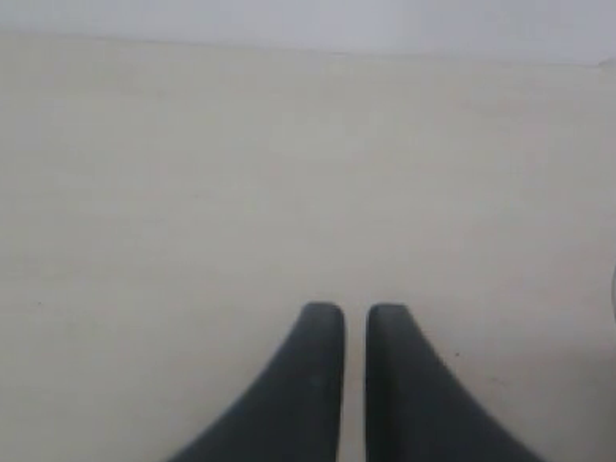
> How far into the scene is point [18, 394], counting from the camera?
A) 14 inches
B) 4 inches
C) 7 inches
A
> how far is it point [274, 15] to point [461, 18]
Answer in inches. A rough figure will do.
7 inches
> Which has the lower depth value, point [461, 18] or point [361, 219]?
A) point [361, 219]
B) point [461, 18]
A
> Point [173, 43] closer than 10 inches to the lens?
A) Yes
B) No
B
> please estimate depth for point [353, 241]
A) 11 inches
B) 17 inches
B
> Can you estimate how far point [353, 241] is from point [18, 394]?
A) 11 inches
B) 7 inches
B
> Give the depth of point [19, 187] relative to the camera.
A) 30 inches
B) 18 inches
B
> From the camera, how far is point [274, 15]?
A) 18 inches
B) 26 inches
B
